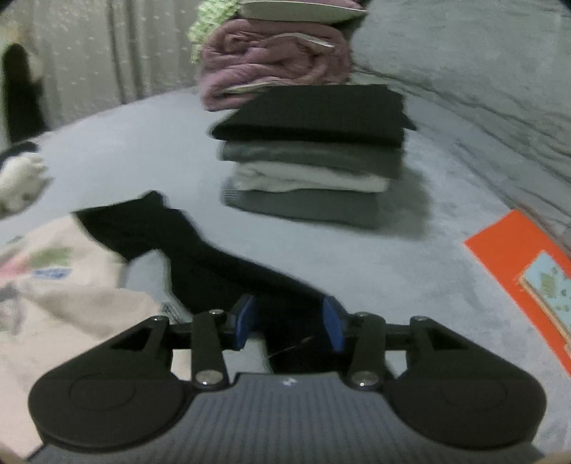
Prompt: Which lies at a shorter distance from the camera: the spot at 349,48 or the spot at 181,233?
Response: The spot at 181,233

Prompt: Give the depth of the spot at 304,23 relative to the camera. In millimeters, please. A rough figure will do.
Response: Approximately 662 mm

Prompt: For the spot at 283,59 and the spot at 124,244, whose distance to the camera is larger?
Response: The spot at 283,59

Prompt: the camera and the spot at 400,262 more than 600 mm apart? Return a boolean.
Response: False

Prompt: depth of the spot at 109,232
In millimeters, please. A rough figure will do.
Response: Approximately 284 mm

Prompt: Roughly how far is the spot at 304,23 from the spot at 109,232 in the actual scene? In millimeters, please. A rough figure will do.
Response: Approximately 844 mm

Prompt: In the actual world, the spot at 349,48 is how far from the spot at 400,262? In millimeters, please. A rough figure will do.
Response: Approximately 827 mm

